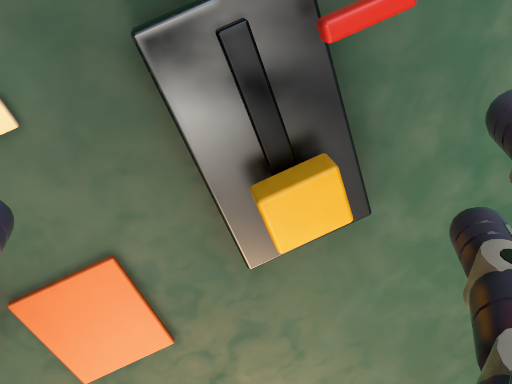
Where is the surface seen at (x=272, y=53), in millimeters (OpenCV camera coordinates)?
(9, -78, 253)

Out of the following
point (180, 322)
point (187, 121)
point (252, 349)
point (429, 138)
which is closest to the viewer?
point (187, 121)

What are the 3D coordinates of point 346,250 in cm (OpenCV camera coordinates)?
(7.4, 4.8, 36.9)

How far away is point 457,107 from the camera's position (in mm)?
327

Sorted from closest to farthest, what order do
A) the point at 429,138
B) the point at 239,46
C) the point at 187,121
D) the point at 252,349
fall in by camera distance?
the point at 239,46 → the point at 187,121 → the point at 429,138 → the point at 252,349

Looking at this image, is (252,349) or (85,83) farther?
(252,349)

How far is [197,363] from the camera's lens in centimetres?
39.0

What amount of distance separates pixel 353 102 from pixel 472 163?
0.124 metres

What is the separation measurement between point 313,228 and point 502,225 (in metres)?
0.104

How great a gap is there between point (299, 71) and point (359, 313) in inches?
9.65

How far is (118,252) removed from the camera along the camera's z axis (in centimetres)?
31.6

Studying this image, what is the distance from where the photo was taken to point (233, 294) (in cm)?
36.2

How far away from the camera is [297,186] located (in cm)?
25.8

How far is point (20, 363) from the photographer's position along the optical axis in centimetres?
34.2

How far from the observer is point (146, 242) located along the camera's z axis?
1.041 feet

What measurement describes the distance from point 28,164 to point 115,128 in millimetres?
56

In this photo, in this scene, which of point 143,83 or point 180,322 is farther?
point 180,322

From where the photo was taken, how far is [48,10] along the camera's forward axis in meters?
0.234

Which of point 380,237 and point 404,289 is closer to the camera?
point 380,237

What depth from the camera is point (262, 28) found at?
0.244m

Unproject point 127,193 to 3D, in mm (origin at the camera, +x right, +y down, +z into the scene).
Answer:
(-84, 1, 295)

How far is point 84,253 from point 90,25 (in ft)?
0.494

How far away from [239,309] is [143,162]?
0.506ft
